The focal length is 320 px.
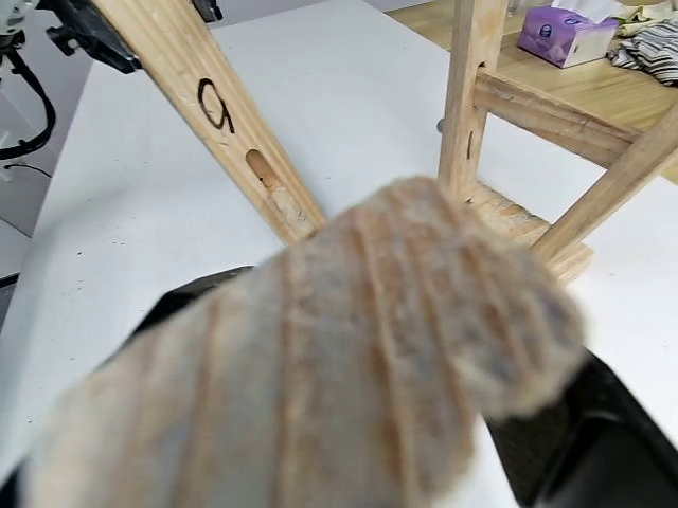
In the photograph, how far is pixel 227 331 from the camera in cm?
6.9

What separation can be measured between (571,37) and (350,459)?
692 mm

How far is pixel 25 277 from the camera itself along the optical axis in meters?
0.359

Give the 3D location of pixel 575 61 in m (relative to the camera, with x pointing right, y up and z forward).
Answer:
(0.368, 0.326, 0.509)

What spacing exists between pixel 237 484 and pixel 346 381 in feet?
0.078

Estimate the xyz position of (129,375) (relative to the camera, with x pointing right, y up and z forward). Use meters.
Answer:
(-0.041, -0.021, 0.061)

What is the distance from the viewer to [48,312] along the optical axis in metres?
0.322

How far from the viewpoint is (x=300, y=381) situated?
2.39 inches

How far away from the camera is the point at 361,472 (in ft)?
0.174

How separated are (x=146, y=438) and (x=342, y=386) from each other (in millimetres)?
34

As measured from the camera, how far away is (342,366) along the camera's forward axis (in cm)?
6.3

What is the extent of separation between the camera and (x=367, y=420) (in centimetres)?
5.7

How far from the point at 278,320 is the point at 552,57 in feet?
2.224

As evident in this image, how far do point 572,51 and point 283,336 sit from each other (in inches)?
26.42

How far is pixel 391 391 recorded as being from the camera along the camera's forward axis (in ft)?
0.197

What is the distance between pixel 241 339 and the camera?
0.067 m

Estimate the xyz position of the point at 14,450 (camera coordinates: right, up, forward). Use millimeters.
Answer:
(-257, -143, 242)
